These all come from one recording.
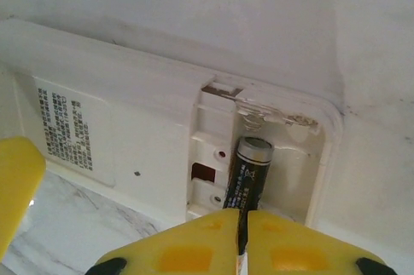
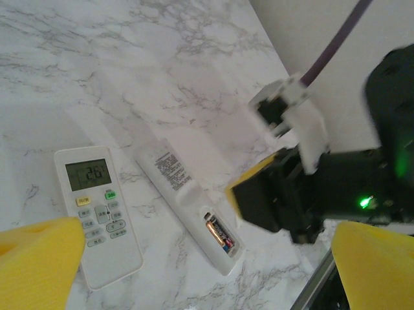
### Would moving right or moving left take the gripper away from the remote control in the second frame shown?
right

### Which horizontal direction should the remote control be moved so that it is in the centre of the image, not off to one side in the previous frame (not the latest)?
right

